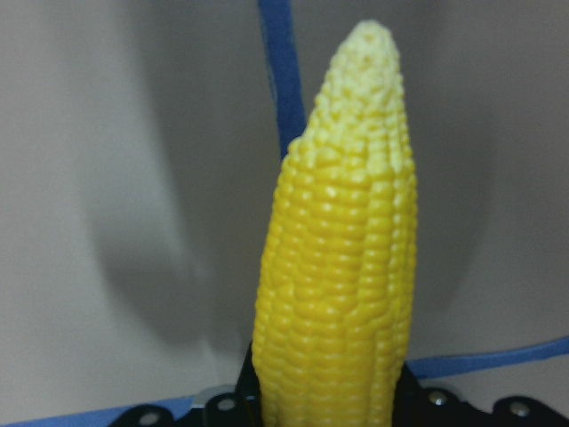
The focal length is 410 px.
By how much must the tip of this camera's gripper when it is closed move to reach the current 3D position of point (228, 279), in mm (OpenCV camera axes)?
(-35, -33, -3)

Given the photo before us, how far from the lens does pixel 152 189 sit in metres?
0.15

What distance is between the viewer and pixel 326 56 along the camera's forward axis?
5.46 inches

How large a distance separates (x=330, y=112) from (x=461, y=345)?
120 millimetres

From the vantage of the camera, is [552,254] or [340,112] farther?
[552,254]

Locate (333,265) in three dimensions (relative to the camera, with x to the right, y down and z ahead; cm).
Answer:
(1.2, 1.4, 10.9)

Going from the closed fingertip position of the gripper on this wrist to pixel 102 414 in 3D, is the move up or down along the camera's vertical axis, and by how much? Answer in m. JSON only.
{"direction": "down", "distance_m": 0.025}

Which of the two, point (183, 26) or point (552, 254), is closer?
point (183, 26)

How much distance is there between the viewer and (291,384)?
0.12m

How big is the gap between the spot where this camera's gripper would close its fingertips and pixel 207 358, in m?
0.04

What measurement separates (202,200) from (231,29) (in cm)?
5.9

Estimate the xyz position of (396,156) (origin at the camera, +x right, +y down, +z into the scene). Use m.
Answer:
(0.028, -0.015, 0.106)

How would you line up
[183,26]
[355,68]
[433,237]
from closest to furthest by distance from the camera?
[355,68], [183,26], [433,237]

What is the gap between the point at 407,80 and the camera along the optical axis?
0.14m

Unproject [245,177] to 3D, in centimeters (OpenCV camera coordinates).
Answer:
(-1.5, -1.3, 14.7)

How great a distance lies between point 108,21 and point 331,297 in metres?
0.11

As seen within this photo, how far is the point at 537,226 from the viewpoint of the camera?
0.16 metres

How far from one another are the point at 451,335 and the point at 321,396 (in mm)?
76

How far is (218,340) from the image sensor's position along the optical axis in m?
0.16

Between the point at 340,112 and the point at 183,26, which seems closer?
the point at 340,112

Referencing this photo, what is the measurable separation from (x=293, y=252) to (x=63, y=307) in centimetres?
10.0

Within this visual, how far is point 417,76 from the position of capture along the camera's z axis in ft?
0.47

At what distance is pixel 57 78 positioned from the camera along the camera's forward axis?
136 mm

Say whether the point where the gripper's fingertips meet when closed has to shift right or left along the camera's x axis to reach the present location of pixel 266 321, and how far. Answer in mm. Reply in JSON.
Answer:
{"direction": "left", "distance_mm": 18}

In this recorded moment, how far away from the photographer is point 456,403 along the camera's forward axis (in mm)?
109

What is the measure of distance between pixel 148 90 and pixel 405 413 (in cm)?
13.0

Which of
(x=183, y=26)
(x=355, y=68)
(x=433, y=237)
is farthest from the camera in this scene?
(x=433, y=237)
